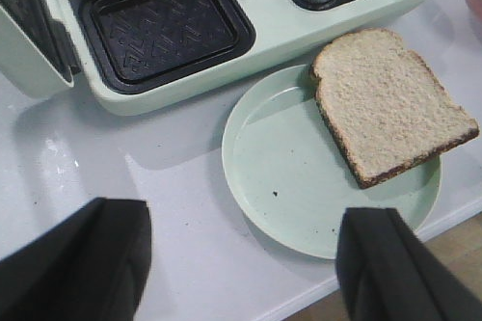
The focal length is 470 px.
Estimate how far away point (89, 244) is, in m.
0.097
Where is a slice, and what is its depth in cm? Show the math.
Position in the image: (390, 117)
Edge pixels: (356, 33), (421, 162)
Span in pixels = √((421 - 356)² + (162 - 33)²) = 144 px
Physical span ≈ 13.6 cm
Distance = focal length × physical span / span in pixels = 470 × 13.6 / 144 = 44.4 cm
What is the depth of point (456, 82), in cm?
47.7
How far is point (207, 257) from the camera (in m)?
0.379
